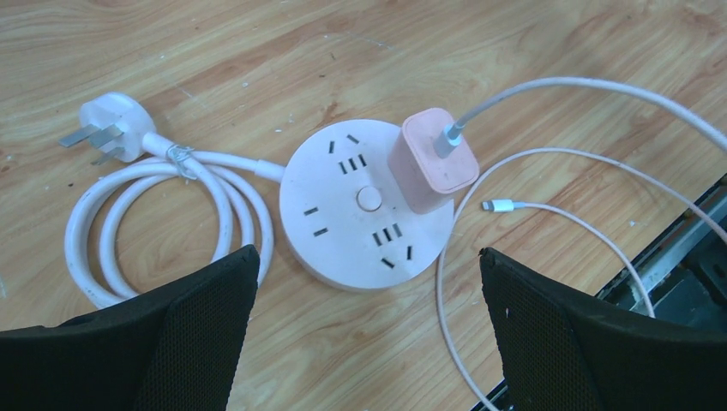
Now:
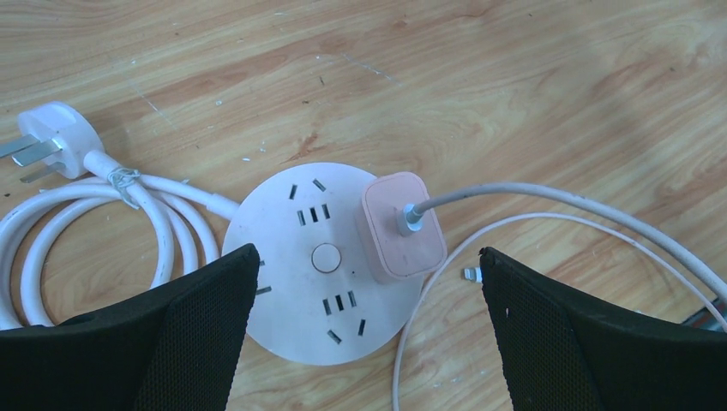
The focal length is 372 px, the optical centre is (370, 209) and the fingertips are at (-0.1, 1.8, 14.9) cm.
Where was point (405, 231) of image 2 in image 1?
[444, 152]
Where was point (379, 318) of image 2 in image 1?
[422, 243]
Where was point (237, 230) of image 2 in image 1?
[289, 185]
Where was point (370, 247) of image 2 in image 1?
[410, 178]
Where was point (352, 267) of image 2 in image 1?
[393, 204]
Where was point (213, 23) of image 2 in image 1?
[228, 15]
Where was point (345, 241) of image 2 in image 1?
[383, 183]
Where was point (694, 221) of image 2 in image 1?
[666, 142]
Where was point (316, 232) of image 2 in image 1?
[357, 178]
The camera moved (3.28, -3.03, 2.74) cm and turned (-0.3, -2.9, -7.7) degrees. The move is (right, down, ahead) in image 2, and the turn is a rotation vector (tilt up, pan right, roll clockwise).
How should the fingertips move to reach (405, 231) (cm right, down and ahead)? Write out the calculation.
Match in image 1: (444, 152)
Lens distortion: small
With the camera's turn undone = (444, 152) rotated by (0.3, 2.9, 7.7) degrees = (471, 161)
Shift in y = 161 - 231 = -70 px
Pixels from centre = 161 - 209 = -48 px
Depth = (focal length · move down - pixels from centre · move ahead) / shift = (372 · (-3.03) - (-48) · 2.74) / (-70) = (-1127.16 - (-131.52)) / (-70) = -995.64 / (-70) = 14.2 cm
Right of the camera = (x - centre x) · depth / focal length = (405 - 370) · 14.2 / 372 = 1.3 cm
Down from the camera = (y - centre y) · depth / focal length = (231 - 209) · 14.2 / 372 = 0.8 cm
Offset = (right, down, depth) - fingertips = (1.3, 0.8, 14.2) - (-0.1, 1.8, 14.9) = (1.4, -1.0, -0.7) cm
Between the fingers? maybe
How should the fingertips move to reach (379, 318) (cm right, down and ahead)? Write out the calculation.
Match in image 1: (422, 243)
Lens distortion: small
With the camera's turn undone = (422, 243) rotated by (0.3, 2.9, 7.7) degrees = (436, 249)
Shift in y = 249 - 318 = -69 px
Pixels from centre = 249 - 209 = 40 px
Depth = (focal length · move down - pixels from centre · move ahead) / shift = (372 · (-3.03) - 40 · 2.74) / (-69) = (-1127.16 - 109.6) / (-69) = -1236.76 / (-69) = 17.9 cm
Right of the camera = (x - centre x) · depth / focal length = (379 - 370) · 17.9 / 372 = 0.4 cm
Down from the camera = (y - centre y) · depth / focal length = (318 - 209) · 17.9 / 372 = 5.2 cm
Offset = (right, down, depth) - fingertips = (0.4, 5.2, 17.9) - (-0.1, 1.8, 14.9) = (0.5, 3.4, 3.0) cm
Between the fingers? no
